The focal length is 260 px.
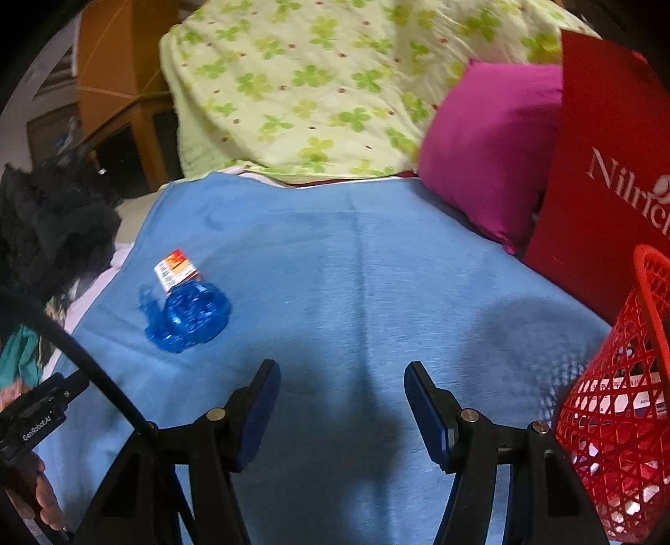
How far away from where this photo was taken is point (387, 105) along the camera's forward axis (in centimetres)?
65.4

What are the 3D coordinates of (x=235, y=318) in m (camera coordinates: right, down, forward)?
(-0.115, 0.025, 0.270)

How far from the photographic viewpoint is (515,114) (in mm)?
231

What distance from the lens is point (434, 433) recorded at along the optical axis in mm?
74

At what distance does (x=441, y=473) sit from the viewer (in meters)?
0.13

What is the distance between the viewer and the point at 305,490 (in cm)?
13.6

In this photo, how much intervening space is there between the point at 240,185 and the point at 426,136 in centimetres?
43.8

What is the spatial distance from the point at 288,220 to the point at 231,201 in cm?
17.9

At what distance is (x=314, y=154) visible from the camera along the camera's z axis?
0.67 meters

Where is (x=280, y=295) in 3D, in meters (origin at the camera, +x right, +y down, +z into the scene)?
(-0.067, 0.000, 0.291)

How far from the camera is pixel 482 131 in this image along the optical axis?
28.2 centimetres

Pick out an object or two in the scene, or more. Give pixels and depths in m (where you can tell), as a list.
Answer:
- red mesh basket (620, 403)
- blue blanket (344, 268): 0.310 m
- red paper bag (595, 176)

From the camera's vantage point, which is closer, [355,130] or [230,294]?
[230,294]

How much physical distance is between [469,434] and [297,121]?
87.4cm

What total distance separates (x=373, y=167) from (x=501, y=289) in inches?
21.71

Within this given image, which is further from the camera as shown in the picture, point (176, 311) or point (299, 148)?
point (299, 148)

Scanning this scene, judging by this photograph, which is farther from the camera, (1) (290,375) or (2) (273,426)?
(1) (290,375)

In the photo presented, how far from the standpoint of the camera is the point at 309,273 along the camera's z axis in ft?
1.02
